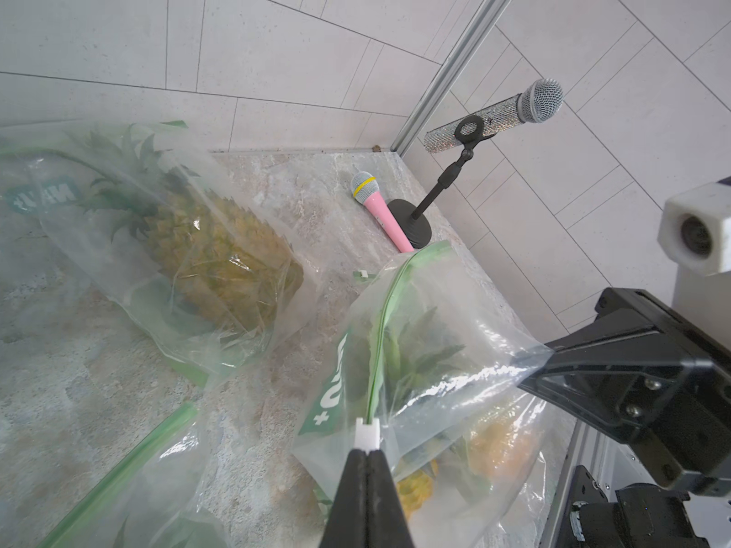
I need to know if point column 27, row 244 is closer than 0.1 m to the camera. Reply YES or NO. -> NO
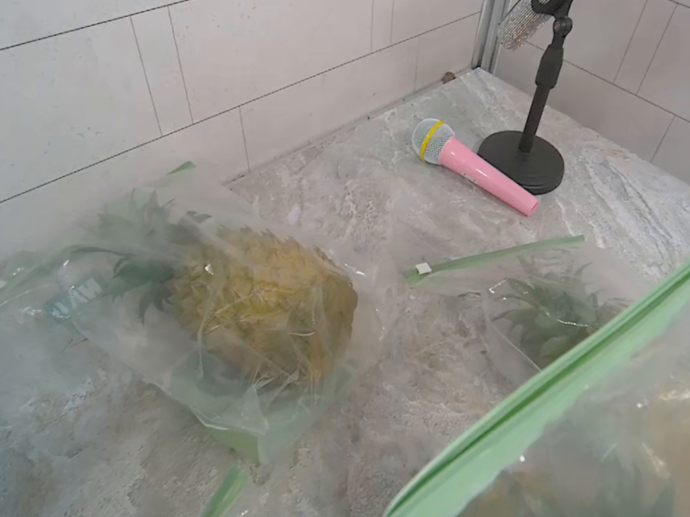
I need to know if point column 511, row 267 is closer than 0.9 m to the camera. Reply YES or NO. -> YES
